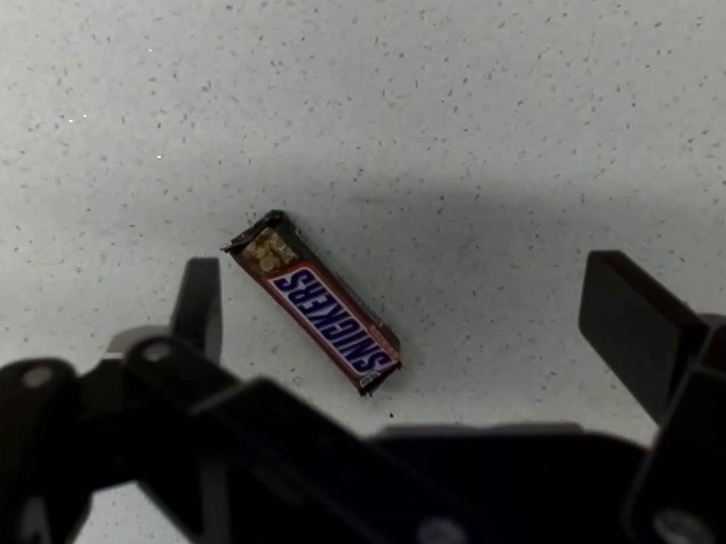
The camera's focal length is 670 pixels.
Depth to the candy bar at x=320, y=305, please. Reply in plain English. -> Roughly 34.4 cm from the viewpoint.
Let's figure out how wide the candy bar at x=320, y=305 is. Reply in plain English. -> About 3.1 cm, judging by the image.
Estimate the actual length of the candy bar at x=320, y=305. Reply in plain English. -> Maybe 11.0 cm.
